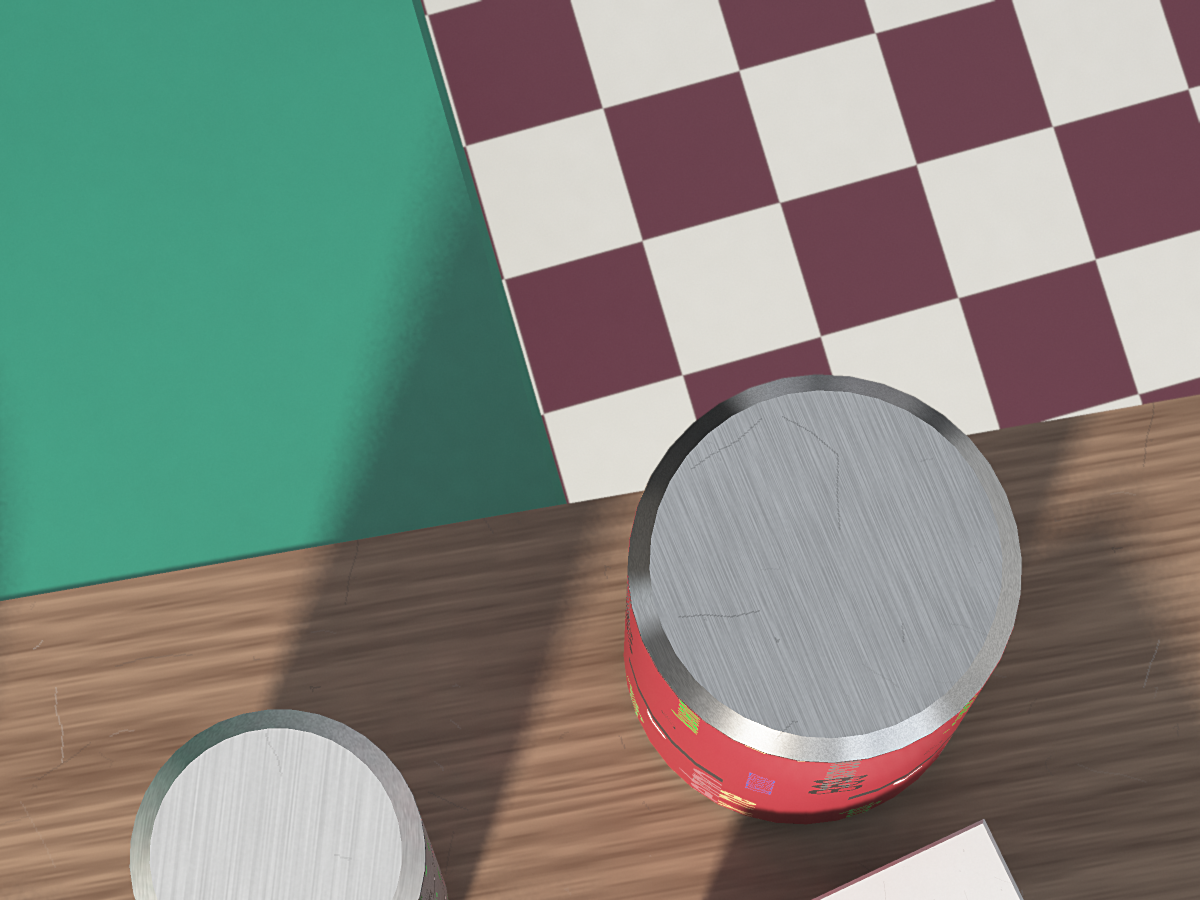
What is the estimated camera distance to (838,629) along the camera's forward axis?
29.99 inches

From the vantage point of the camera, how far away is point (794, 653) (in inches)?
29.95

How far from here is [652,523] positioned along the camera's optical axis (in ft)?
2.514

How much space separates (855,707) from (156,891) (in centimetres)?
13.4

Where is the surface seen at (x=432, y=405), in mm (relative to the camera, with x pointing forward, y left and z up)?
(884, 36, 10)

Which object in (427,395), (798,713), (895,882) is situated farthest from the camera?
(427,395)

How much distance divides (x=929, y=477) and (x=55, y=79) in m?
0.240

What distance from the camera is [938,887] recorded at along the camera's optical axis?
32.32 inches

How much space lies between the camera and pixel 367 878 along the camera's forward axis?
2.389ft

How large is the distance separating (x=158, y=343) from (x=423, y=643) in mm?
88

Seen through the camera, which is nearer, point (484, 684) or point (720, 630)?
point (720, 630)

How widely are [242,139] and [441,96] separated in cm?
4.5

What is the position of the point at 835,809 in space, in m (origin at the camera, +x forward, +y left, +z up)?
(0.838, -0.048, -0.074)

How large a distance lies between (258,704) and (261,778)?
13.8cm

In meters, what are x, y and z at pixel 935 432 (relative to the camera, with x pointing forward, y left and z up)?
(0.769, -0.063, 0.003)

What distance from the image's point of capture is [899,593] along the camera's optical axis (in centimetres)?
76.3

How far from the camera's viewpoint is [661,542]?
0.765 metres

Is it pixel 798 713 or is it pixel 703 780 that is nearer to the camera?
pixel 798 713

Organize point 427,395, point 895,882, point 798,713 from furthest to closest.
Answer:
1. point 427,395
2. point 895,882
3. point 798,713

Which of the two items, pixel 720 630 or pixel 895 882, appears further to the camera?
pixel 895 882

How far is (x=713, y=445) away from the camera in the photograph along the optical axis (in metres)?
0.769

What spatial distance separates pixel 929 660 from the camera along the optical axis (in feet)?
2.495

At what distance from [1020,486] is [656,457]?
31.72 inches
